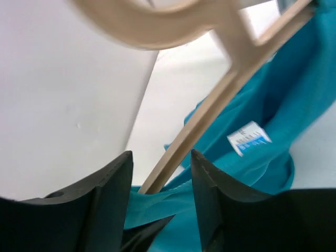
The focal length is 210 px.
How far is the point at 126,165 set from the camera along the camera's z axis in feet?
0.403

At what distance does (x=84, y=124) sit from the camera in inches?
21.56

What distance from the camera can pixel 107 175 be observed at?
9.6 centimetres

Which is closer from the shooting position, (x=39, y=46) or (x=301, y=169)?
(x=301, y=169)

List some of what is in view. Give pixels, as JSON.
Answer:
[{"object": "bar", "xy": [160, 170]}]

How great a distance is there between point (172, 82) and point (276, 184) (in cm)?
40.2

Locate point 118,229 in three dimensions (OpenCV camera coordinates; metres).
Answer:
(-0.026, 0.052, 0.104)

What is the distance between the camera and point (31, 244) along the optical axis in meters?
0.046

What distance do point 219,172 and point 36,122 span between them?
0.487 m

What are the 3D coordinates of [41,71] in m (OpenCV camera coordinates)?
(-0.286, -0.125, 0.459)

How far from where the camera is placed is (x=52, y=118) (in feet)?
1.595

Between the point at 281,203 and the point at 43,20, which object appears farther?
the point at 43,20

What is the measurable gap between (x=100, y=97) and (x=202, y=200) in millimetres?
534

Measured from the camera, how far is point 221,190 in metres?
0.075

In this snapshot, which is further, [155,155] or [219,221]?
[155,155]

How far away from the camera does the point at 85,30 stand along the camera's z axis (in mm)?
525

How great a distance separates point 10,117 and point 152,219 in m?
0.419

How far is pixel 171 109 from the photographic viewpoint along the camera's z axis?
1.941ft
